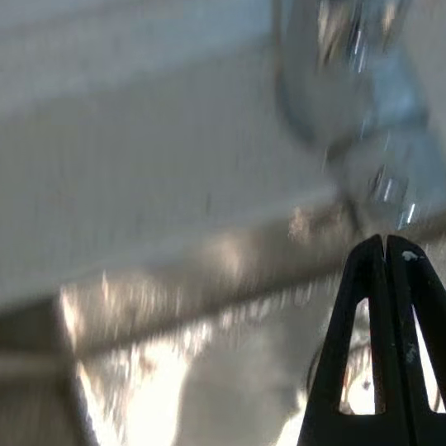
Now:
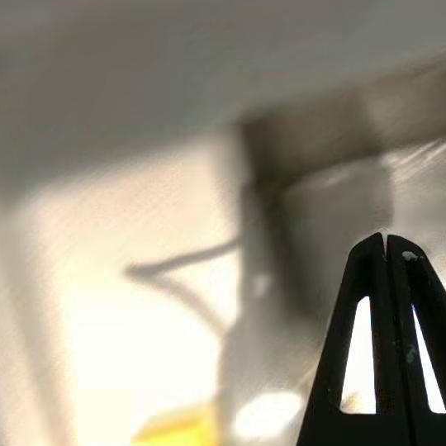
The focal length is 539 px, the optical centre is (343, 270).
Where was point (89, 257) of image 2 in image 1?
out of view
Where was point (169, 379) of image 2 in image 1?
out of view
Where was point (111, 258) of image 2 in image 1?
out of view
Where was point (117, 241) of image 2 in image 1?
out of view
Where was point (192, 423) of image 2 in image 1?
out of view
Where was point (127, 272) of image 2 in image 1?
out of view
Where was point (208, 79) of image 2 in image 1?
out of view
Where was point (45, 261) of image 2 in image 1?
out of view
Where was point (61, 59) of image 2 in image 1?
out of view
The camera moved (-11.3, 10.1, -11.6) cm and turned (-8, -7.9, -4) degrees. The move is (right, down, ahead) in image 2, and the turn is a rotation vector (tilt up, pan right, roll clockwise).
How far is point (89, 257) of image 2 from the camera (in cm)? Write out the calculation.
Match in image 1: out of view, so can't triangulate
Depth by eye ≈ 39.5 cm
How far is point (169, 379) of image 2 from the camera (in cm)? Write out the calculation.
Match in image 1: out of view, so can't triangulate
Depth by eye ≈ 39.1 cm
